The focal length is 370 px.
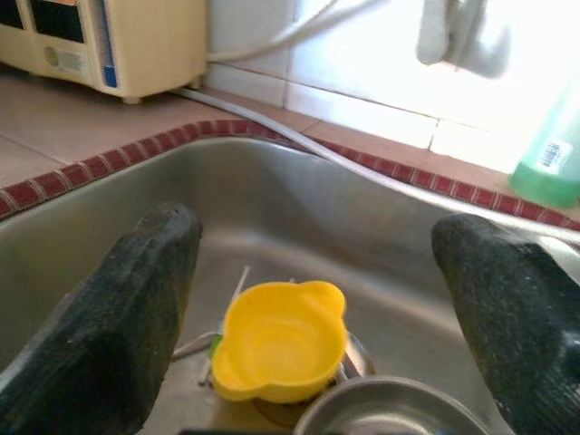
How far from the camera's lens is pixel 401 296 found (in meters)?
0.390

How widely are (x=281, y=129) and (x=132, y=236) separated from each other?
337mm

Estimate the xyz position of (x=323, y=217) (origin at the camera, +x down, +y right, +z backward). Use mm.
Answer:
(6, 39, -401)

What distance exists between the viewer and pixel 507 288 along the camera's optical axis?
0.228 feet

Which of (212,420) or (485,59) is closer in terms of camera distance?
(212,420)

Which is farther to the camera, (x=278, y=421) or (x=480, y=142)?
(x=480, y=142)

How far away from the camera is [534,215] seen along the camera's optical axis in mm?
316

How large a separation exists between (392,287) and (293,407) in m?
0.166

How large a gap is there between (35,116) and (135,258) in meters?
0.381

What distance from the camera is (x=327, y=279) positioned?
1.358 ft

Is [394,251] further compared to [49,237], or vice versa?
[394,251]

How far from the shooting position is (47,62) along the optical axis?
38.9 centimetres

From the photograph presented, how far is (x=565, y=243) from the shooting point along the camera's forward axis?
0.294m

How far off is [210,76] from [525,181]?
398 millimetres

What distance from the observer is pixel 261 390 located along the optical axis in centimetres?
26.9

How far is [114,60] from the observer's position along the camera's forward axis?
1.165 ft

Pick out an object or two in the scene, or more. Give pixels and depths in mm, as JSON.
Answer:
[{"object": "metal bowl", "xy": [390, 408], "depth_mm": 293}, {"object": "yellow cup", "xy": [278, 349], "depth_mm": 307}]

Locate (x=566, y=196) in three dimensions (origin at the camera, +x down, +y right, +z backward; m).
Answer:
(-0.013, 0.246, -0.318)
